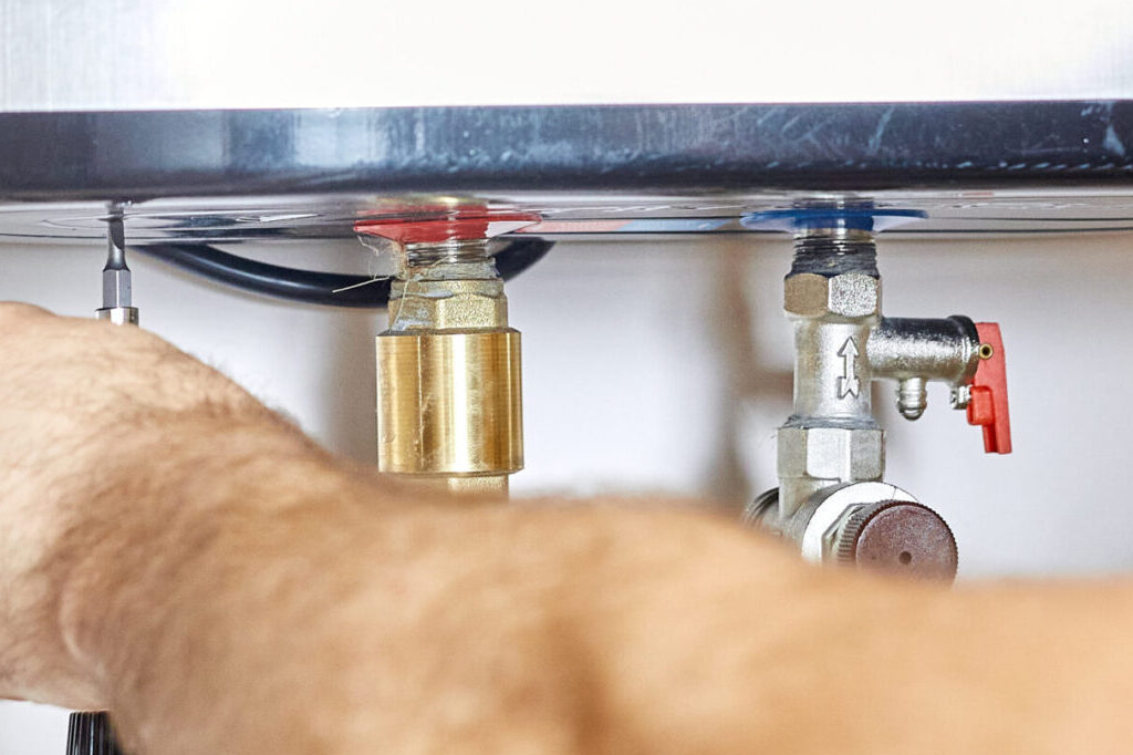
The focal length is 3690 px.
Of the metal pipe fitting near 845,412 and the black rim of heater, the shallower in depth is the black rim of heater.
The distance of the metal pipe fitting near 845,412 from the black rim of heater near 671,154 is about 18cm.
